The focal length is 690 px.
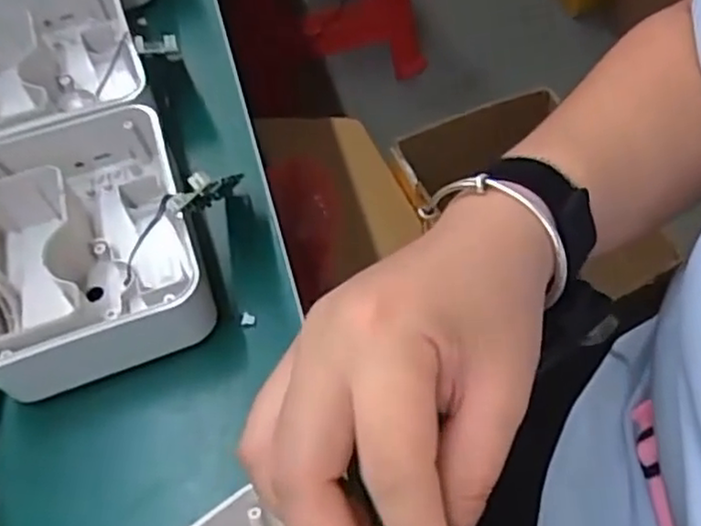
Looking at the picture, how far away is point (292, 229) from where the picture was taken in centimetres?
79.6

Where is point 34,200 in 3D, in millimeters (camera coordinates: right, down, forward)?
(-159, -32, 362)

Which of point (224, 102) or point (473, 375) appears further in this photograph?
point (224, 102)

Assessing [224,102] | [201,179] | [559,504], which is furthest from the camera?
[224,102]

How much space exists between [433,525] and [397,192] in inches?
27.54

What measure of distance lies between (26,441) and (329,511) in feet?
0.57

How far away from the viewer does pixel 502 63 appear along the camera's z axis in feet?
4.58

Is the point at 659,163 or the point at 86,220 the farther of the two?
the point at 86,220

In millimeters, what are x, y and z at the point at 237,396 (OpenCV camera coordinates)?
(-51, 60, 327)

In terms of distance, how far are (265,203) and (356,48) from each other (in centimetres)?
102.4

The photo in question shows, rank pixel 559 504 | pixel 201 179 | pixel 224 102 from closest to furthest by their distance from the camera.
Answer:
1. pixel 201 179
2. pixel 559 504
3. pixel 224 102

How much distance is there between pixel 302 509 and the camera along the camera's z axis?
0.687 ft

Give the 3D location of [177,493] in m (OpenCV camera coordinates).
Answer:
(-0.071, 0.095, 0.304)

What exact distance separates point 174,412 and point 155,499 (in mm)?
37

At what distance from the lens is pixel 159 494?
304 mm

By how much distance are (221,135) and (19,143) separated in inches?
4.32

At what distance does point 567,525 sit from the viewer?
14.89 inches

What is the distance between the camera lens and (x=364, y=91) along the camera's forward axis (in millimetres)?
1386

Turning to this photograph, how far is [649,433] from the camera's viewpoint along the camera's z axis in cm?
35.9

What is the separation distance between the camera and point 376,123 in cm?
142.4

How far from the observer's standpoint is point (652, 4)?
4.430ft

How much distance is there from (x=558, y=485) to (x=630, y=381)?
0.07 metres

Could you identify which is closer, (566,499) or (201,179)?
(201,179)
